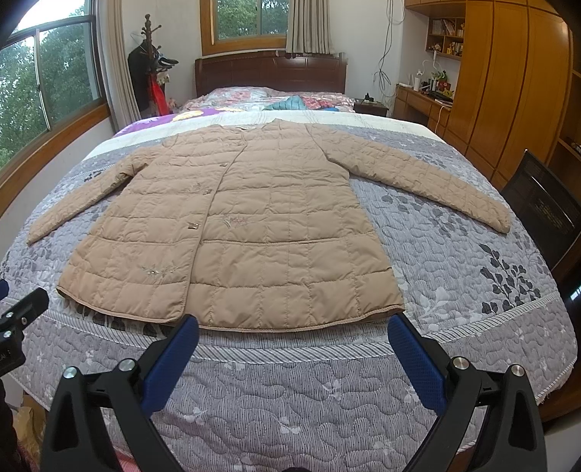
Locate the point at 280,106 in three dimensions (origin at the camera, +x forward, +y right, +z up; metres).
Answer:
(1.415, -0.068, 0.881)

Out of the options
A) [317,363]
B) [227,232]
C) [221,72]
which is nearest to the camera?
[317,363]

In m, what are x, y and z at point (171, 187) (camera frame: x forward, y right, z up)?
(0.381, -0.216, 0.091)

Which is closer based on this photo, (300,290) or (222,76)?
(300,290)

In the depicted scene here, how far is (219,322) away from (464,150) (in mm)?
2071

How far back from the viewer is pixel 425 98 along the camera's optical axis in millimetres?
1822

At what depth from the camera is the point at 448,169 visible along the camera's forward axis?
49.6 cm

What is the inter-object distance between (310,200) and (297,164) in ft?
0.391

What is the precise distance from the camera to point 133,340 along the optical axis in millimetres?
203

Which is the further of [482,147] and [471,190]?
[482,147]

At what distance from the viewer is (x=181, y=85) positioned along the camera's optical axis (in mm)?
2217

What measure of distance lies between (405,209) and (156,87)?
249.0 centimetres

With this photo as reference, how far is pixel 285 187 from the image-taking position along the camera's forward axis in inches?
14.43

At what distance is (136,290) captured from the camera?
23.0 centimetres

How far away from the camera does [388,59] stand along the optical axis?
2.115 m

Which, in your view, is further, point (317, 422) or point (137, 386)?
point (317, 422)

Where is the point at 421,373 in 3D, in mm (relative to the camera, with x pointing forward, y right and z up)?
(67, 50, -52)

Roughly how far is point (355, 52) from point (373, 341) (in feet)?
10.074

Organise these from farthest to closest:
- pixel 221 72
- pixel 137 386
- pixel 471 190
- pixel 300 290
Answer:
pixel 221 72, pixel 471 190, pixel 300 290, pixel 137 386

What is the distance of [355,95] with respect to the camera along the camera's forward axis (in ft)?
8.050

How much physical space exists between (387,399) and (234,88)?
108.61 inches

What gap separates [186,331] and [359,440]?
181 mm

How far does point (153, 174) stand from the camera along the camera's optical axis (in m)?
0.415
